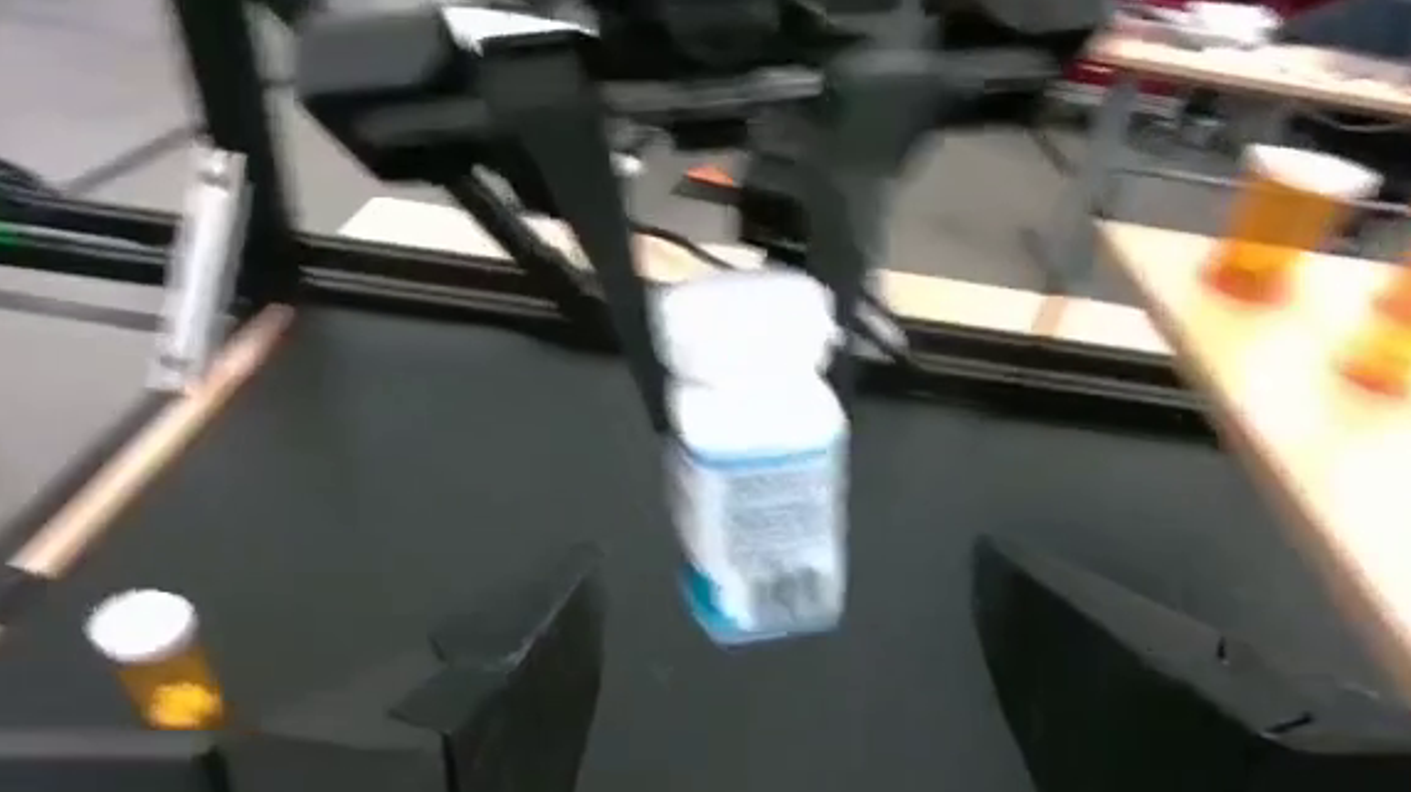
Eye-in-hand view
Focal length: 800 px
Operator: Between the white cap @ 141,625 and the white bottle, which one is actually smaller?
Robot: The white cap.
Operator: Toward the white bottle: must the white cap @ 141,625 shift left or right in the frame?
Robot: Right.
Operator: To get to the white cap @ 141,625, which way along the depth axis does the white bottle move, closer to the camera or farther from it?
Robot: Farther.
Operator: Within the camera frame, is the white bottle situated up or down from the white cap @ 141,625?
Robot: Up.
